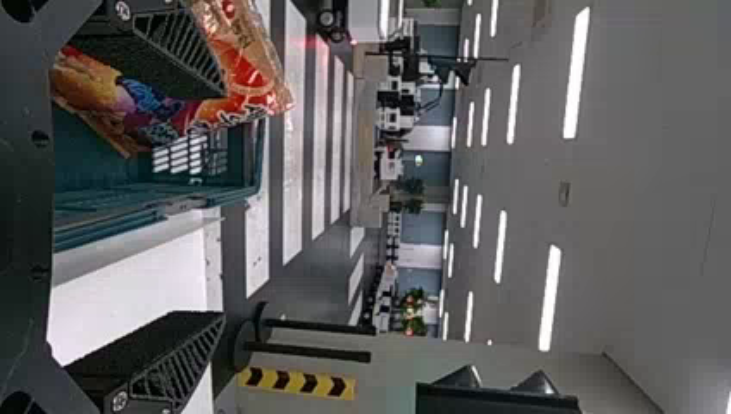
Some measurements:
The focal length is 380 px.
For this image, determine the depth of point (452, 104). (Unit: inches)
~501.8in.

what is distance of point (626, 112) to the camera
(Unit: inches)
~111.7in.

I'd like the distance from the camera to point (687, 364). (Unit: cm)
~209.7cm.

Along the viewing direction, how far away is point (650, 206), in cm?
~248.3cm.

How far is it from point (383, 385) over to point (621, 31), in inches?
~129.2in.

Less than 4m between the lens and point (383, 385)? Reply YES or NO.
YES.

